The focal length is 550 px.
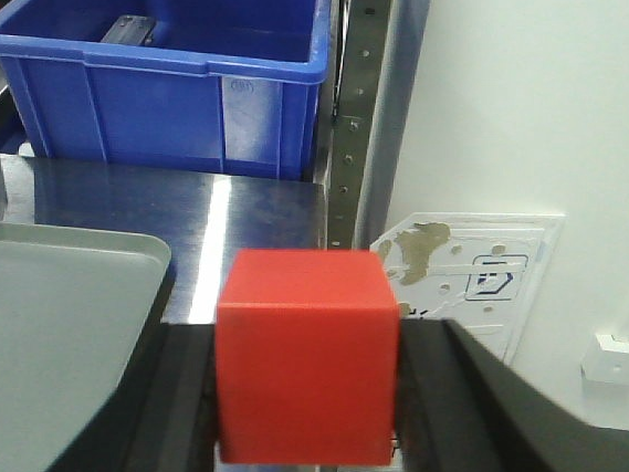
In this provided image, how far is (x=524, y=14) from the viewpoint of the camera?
70.4 cm

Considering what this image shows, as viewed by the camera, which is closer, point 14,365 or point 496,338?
point 14,365

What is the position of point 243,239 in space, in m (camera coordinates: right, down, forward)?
(-0.067, 0.003, 0.518)

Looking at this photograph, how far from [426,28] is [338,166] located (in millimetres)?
216

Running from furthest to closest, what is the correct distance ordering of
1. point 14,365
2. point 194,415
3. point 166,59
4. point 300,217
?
point 300,217 → point 166,59 → point 14,365 → point 194,415

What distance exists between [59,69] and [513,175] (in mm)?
642

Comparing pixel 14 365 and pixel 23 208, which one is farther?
pixel 23 208

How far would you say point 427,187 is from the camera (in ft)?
2.820

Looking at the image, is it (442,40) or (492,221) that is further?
(492,221)

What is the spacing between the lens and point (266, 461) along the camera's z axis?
4.18 inches

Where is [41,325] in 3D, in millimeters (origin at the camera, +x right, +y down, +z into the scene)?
(-200, 65, 402)

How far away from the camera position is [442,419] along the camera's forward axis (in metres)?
0.086

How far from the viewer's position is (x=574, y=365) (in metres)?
1.086

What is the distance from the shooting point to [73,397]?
1.174ft

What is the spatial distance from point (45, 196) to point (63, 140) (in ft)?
0.276

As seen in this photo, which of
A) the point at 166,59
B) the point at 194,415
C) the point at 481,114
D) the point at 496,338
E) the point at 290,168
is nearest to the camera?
the point at 194,415

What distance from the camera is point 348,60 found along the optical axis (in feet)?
2.165

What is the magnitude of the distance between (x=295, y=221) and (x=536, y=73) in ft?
1.421

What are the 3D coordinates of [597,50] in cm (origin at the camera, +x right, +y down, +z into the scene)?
(37.5, -24.7, 72.8)

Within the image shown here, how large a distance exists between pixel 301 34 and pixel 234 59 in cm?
45.8

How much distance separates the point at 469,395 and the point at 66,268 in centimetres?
42.9

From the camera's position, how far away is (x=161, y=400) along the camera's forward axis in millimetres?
88

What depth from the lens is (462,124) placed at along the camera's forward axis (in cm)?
79.7
